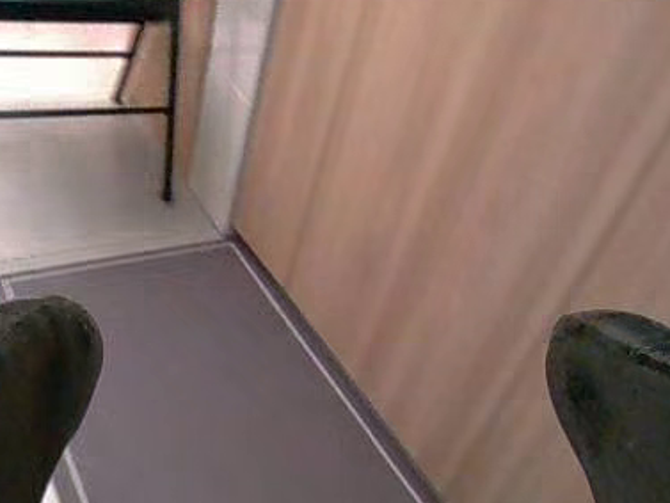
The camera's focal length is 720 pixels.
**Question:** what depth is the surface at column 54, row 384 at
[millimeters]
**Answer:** I'd say 87 mm.

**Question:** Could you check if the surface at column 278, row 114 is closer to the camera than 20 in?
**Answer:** No

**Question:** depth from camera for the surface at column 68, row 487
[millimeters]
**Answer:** 895 mm, roughly.

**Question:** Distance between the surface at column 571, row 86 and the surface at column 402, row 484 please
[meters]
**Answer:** About 0.583 m, straight-line.

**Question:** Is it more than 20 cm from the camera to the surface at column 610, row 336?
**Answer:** No

